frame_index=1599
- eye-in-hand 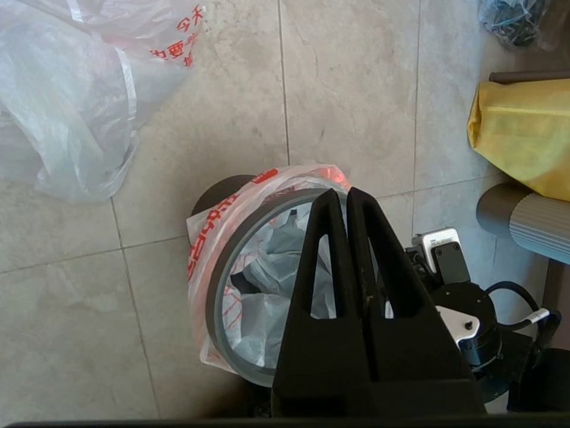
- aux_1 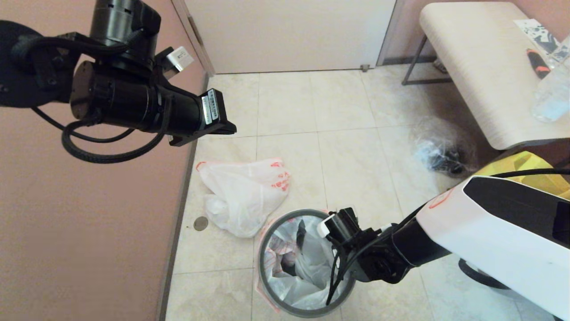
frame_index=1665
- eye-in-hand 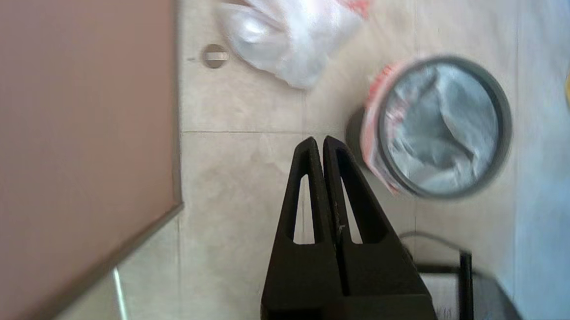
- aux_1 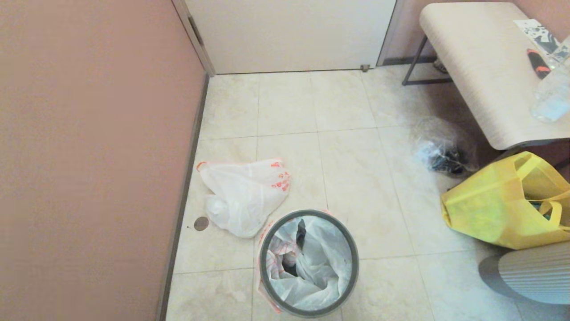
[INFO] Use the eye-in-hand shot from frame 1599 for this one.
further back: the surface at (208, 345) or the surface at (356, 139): The surface at (356, 139).
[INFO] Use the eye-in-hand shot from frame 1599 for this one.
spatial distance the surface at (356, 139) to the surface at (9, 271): 627 mm.
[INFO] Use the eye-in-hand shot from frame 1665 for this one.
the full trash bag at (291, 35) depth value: 646 mm.
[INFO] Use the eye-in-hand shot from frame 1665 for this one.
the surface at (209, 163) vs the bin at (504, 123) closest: The bin at (504, 123).
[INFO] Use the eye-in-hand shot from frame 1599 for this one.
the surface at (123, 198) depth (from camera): 633 mm.
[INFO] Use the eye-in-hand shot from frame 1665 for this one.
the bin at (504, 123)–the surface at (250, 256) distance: 618 mm.
